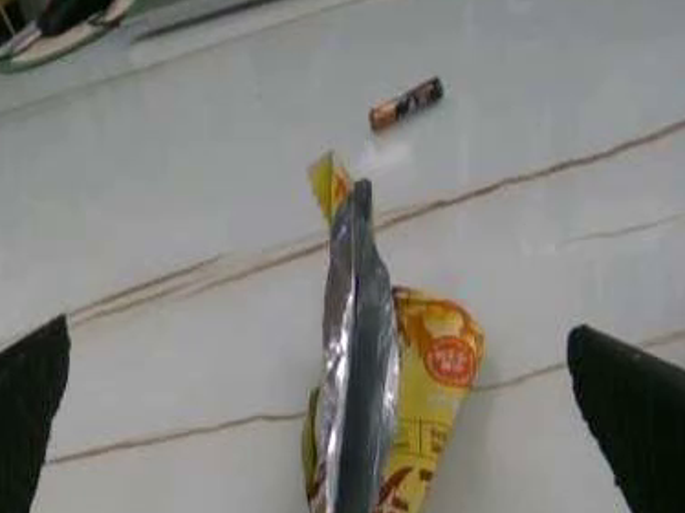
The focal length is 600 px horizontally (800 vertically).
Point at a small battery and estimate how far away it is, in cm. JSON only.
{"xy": [427, 94], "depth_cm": 32.8}
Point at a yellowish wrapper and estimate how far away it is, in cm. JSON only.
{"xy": [438, 336], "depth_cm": 19.2}
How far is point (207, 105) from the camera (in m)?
0.44
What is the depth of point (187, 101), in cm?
46.2
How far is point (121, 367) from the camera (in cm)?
26.6
